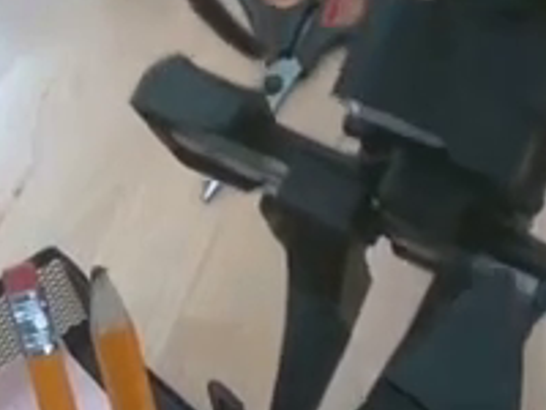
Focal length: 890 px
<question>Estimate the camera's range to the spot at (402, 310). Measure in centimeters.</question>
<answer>approx. 36.1 centimeters</answer>
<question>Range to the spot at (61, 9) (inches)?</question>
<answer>approx. 21.2 inches</answer>
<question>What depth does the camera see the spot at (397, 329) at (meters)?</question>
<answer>approx. 0.355 meters</answer>
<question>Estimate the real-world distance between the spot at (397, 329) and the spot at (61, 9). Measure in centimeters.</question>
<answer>approx. 29.8 centimeters</answer>
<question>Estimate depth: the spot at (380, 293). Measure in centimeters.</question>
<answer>approx. 36.7 centimeters</answer>
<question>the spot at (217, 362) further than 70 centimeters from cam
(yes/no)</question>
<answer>no</answer>
